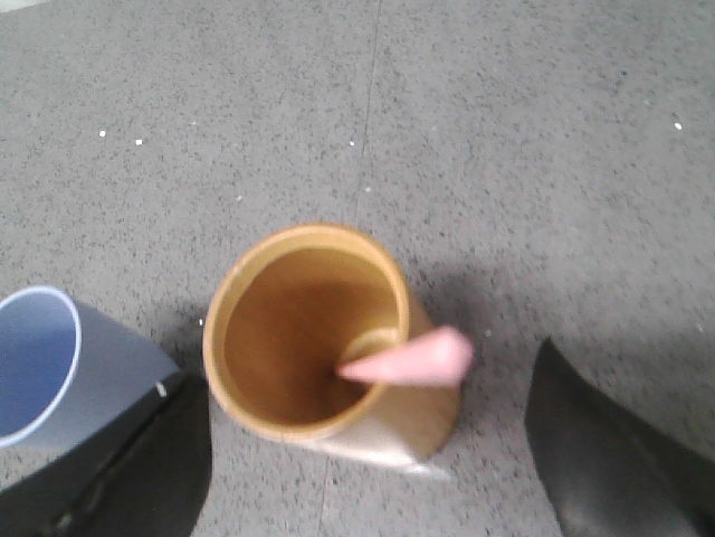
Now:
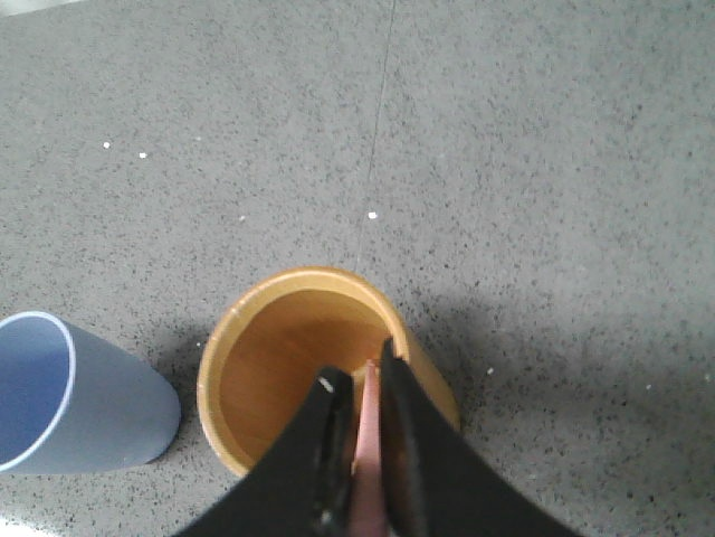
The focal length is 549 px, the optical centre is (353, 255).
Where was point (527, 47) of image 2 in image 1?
[515, 20]
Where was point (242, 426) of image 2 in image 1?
[249, 380]
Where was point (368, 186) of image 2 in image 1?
[362, 161]
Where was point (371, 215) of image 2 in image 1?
[366, 189]
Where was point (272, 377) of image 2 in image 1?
[275, 337]
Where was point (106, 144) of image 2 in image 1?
[102, 133]
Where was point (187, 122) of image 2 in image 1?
[181, 108]
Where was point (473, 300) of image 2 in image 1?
[469, 265]
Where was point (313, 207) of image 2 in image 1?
[309, 184]
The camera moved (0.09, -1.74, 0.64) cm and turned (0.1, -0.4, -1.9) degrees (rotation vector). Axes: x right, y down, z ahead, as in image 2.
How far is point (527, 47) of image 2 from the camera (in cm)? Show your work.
In image 1: (515, 20)
Lens distortion: small
Without the rotation = (515, 20) rotated by (-0.1, 0.4, 1.9) degrees = (527, 26)
Shift in y = 26 - 47 = -21 px
Pixels from centre = 26 - 255 = -229 px
Depth = (focal length * move down - pixels from centre * move ahead) / shift = (549 * (-1.74) - (-229) * 0.64) / (-21) = (-955.26 - (-146.56)) / (-21) = -808.7 / (-21) = 38.5 cm
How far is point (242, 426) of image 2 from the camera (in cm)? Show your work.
In image 1: (249, 380)
Lens distortion: small
Without the rotation = (249, 380) rotated by (-0.1, 0.4, 1.9) degrees = (249, 377)
Shift in y = 377 - 426 = -49 px
Pixels from centre = 377 - 255 = 122 px
Depth = (focal length * move down - pixels from centre * move ahead) / shift = (549 * (-1.74) - 122 * 0.64) / (-49) = (-955.26 - 78.08) / (-49) = -1033.34 / (-49) = 21.1 cm
